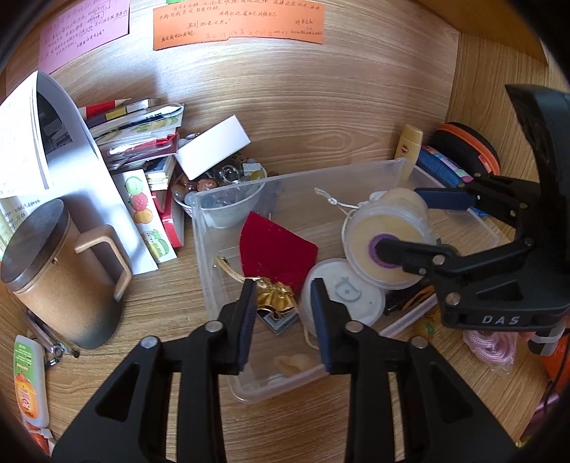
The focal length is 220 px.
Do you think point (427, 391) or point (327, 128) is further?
point (327, 128)

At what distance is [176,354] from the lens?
0.213 feet

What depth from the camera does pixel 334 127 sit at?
29.8cm

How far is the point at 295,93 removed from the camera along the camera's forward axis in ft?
0.814

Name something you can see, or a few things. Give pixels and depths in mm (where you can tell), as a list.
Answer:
- gold ornament (276, 297): 155 mm
- red pouch (276, 249): 191 mm
- brown lidded mug (61, 281)
- small yellowish shell (290, 363): 146 mm
- cream-filled clear plastic jar (363, 233)
- white box (214, 146): 192 mm

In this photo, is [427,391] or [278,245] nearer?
[427,391]

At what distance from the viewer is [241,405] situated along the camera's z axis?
0.119 meters

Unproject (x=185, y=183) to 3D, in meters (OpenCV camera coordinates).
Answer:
(-0.102, -0.048, 0.206)

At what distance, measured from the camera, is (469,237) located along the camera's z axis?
254 millimetres

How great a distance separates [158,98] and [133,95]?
3.6 centimetres

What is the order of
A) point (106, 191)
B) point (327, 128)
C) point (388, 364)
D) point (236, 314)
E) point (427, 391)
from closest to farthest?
point (427, 391) → point (388, 364) → point (236, 314) → point (106, 191) → point (327, 128)

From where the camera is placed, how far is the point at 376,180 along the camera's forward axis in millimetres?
249

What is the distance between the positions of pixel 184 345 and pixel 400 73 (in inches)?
16.75

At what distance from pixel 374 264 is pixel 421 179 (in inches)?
6.03

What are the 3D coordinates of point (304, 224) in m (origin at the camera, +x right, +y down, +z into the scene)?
(0.023, -0.007, 0.252)

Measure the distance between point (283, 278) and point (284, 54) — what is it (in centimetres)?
25.8

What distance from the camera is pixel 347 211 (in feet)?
0.808

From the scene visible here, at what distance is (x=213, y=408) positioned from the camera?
42 mm
